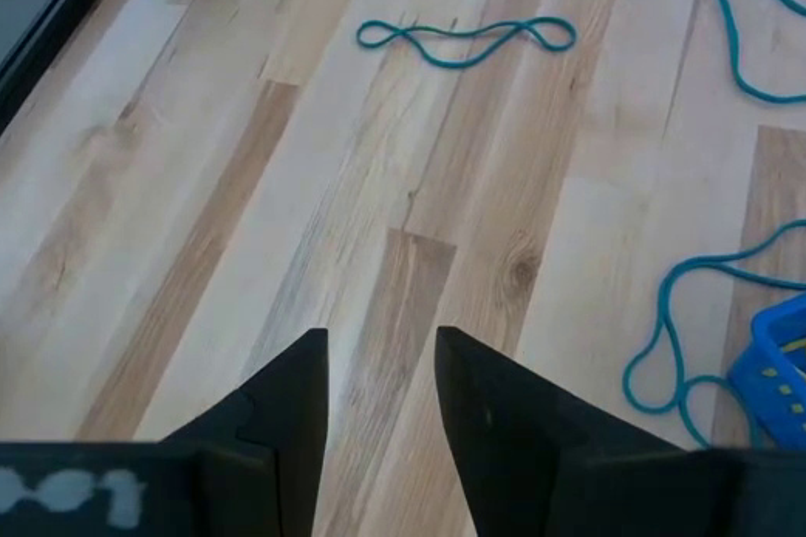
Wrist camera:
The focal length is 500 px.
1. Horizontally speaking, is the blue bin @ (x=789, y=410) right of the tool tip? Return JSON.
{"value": true}
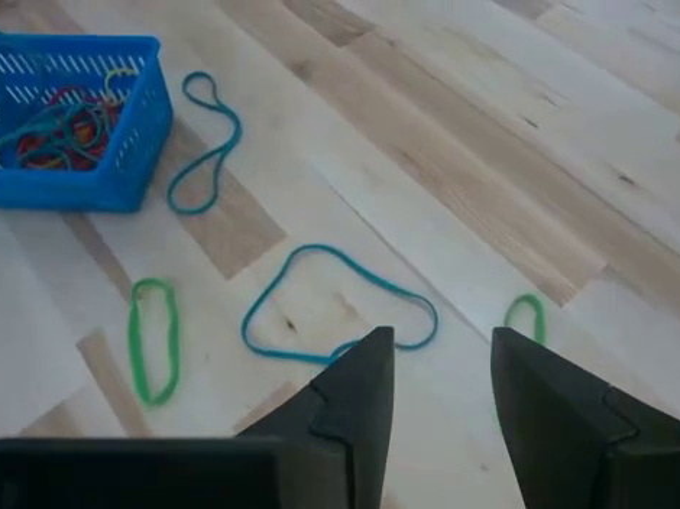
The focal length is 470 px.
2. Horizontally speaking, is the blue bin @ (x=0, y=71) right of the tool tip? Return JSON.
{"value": false}
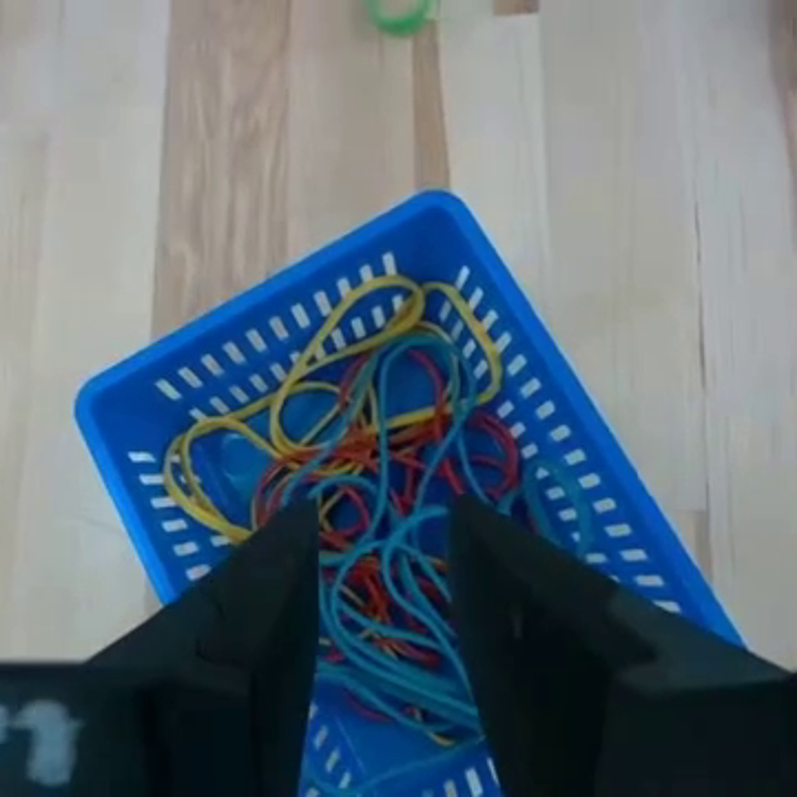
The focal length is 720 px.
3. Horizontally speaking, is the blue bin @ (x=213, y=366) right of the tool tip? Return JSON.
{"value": false}
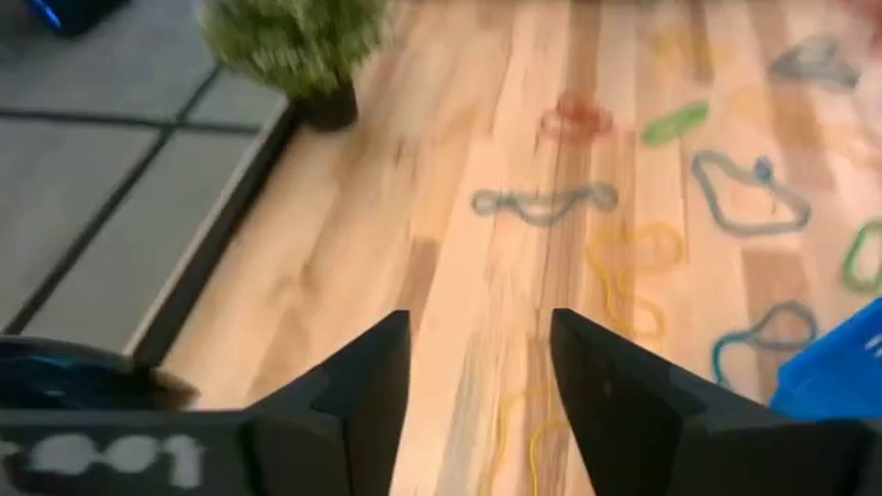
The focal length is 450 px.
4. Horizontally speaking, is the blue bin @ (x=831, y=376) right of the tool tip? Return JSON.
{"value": true}
